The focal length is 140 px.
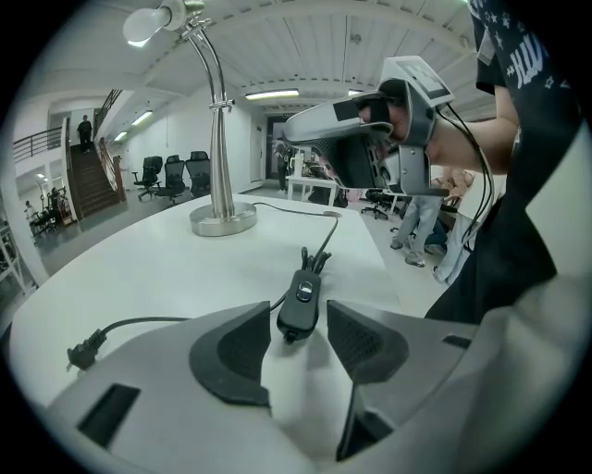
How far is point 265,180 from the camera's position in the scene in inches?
187.54

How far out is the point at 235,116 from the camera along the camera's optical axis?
2579mm

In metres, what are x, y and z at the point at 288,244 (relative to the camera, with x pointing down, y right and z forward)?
(0.016, -0.016, 0.239)

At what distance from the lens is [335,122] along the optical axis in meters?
0.104

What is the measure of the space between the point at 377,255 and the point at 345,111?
0.225 metres

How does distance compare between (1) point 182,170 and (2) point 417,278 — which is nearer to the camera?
(2) point 417,278

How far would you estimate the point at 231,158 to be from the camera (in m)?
2.933

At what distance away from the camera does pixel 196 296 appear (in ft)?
0.413

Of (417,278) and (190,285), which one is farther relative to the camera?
(417,278)

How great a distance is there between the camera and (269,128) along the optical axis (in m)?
3.926

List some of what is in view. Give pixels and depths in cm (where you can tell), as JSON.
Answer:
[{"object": "inline switch", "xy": [301, 303], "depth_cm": 10.0}, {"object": "loose plug", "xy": [84, 351]}, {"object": "chrome gooseneck lamp", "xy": [219, 140], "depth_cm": 21.4}]

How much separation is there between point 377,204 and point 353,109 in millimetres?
3726

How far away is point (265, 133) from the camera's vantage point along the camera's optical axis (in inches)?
158.87

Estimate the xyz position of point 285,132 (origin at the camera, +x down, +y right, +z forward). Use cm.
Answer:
(-10.6, -1.2, 12.5)

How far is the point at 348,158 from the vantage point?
148 mm

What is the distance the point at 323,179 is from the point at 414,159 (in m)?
1.650

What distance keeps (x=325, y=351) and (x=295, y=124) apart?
209 mm

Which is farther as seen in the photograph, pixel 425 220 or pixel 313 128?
pixel 425 220
